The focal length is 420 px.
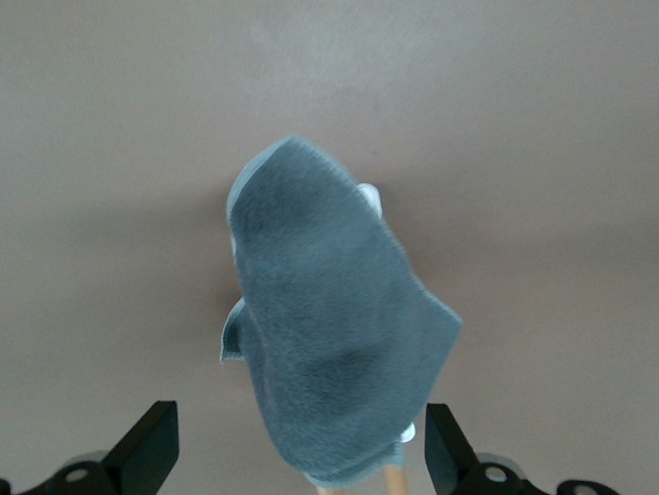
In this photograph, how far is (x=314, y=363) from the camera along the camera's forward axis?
201 millimetres

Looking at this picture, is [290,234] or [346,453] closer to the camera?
[290,234]

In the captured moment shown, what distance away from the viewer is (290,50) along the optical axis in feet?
0.945

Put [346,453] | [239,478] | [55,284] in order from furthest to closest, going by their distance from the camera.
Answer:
[239,478] > [55,284] > [346,453]

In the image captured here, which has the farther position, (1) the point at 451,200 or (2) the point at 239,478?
(2) the point at 239,478

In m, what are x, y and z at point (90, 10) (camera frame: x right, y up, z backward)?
(-0.156, 0.155, -0.274)

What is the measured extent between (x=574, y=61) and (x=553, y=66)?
15 millimetres

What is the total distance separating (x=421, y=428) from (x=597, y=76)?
1.057ft

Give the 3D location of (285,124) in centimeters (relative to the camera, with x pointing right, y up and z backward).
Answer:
(-3.2, 8.8, -30.1)

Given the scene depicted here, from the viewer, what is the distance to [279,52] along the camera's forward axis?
11.34 inches

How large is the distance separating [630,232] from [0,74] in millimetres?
483

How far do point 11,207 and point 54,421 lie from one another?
0.187m

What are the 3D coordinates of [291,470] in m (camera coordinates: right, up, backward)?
(-0.036, -0.209, -0.389)

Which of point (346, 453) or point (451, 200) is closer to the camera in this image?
point (346, 453)

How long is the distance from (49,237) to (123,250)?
55 mm

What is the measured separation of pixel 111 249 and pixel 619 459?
0.508 m

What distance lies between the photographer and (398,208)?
324 millimetres

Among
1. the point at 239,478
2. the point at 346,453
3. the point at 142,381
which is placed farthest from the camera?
the point at 239,478

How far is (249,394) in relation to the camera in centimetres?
36.3

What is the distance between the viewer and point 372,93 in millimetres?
299

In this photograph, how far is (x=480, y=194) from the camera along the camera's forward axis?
1.066 feet

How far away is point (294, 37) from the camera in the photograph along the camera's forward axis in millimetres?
286

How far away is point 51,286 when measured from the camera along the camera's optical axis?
0.324m
